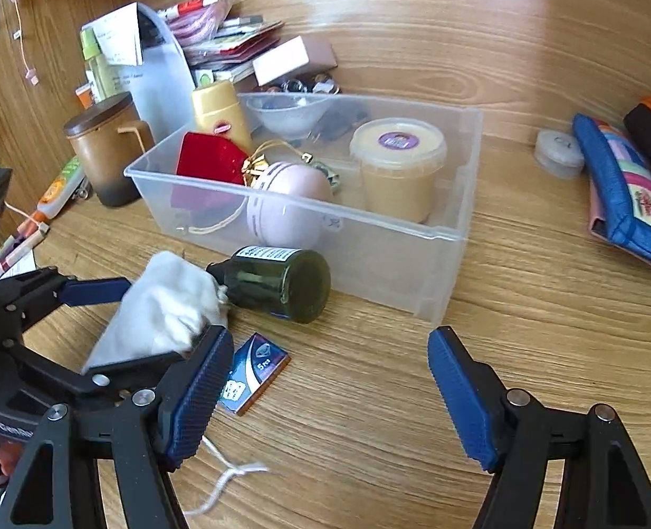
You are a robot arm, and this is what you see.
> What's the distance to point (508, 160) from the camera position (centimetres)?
It's roughly 30.5 cm from the lens.
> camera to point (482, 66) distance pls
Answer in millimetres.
Looks like 285 mm.
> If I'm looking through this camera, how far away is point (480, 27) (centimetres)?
Estimated at 25.2 cm.
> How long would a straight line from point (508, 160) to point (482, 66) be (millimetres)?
Somewhere around 112 mm.
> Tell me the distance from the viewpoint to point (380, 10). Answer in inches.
Close to 11.1 in.
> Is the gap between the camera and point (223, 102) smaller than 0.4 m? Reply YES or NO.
YES
